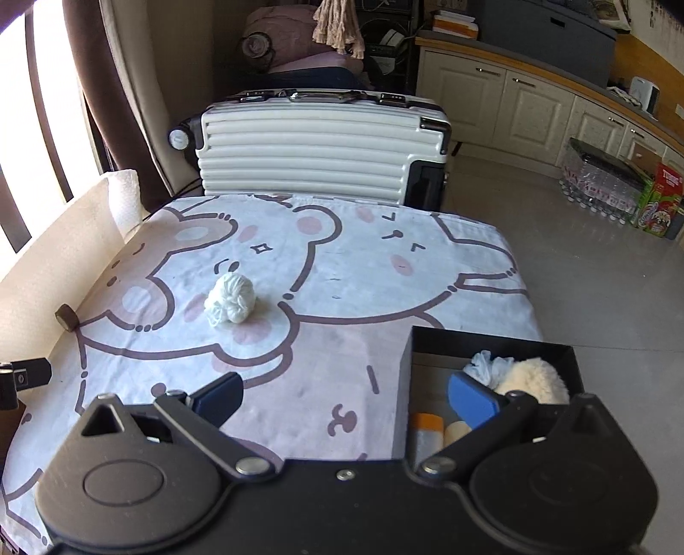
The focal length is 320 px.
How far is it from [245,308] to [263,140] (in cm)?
33.8

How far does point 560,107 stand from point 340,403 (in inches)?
59.05

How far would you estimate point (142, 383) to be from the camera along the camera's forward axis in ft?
1.07

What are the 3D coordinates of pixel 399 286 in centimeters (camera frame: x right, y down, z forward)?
(7.2, -1.4, 45.0)

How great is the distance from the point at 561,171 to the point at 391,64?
35.88 inches

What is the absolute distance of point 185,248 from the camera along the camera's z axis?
502 mm

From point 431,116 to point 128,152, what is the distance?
1.968ft

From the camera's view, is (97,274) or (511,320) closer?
(511,320)

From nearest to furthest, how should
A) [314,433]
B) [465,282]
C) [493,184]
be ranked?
[314,433], [465,282], [493,184]

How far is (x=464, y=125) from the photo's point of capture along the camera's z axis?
1185mm

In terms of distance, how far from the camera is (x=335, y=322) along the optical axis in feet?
1.32

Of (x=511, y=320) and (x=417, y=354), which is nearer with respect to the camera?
(x=417, y=354)

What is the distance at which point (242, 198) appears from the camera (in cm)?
59.3

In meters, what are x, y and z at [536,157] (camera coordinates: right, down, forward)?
(0.881, -0.652, 1.197)

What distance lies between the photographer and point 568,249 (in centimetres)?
85.9

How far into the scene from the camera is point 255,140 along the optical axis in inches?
20.62

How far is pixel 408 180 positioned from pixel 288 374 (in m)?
0.41

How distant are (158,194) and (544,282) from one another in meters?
0.98

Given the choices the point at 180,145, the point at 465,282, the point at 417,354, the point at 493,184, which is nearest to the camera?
the point at 417,354

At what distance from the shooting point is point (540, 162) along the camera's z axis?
1213 mm

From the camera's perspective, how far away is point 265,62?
0.61 metres

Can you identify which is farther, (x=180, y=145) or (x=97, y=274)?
(x=180, y=145)

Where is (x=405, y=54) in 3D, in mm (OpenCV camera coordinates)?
(222, -936, 951)
